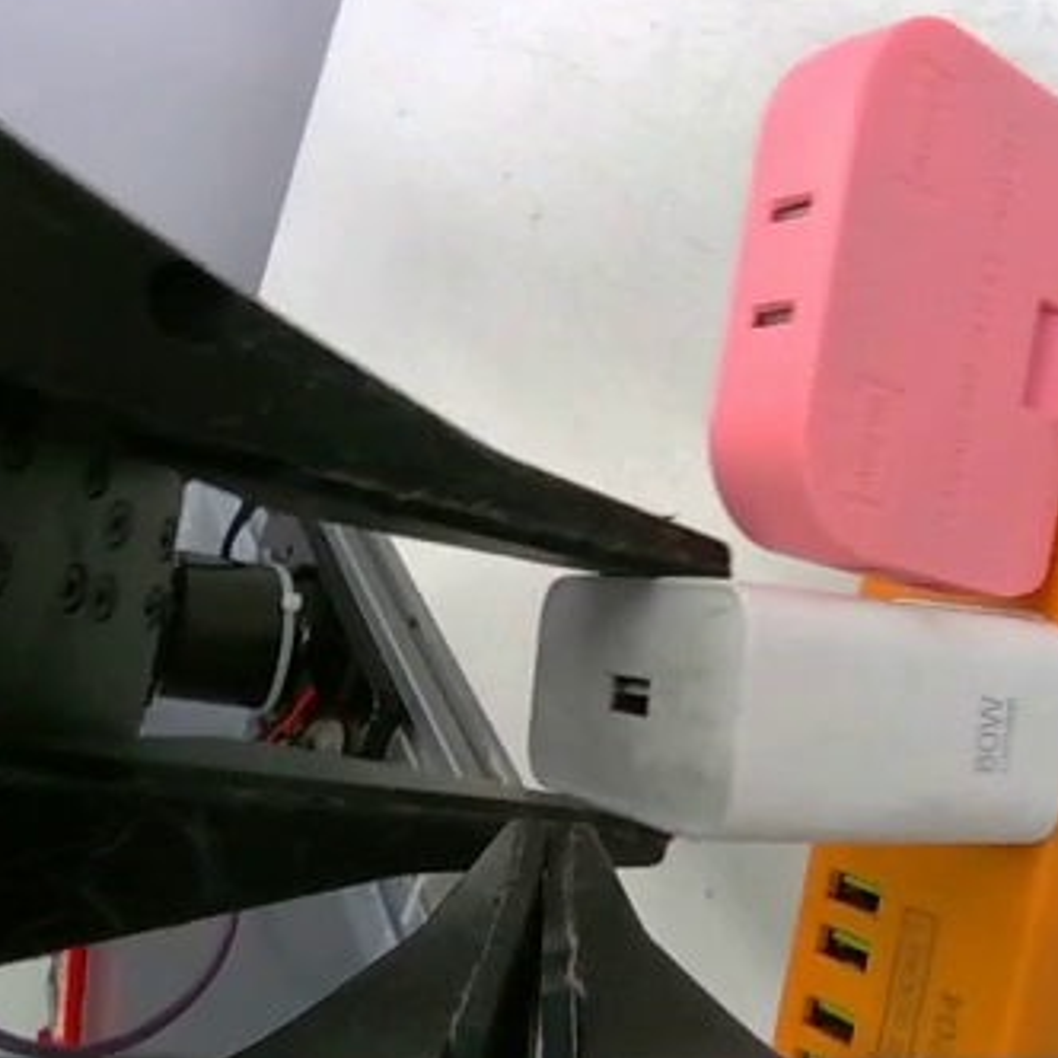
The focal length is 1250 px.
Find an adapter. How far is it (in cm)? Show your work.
Position in the image: (906, 361)
Endpoints: (871, 573), (963, 32)
Span in pixels = √((963 − 871)² + (573 − 32)²) = 549 px
True span ≈ 6.5 cm
Depth = focal length × true span ÷ span in pixels = 1250 × 6.5 ÷ 549 = 14.8 cm
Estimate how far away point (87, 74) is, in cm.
66.1
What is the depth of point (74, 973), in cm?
63.7
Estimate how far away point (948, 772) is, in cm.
15.6
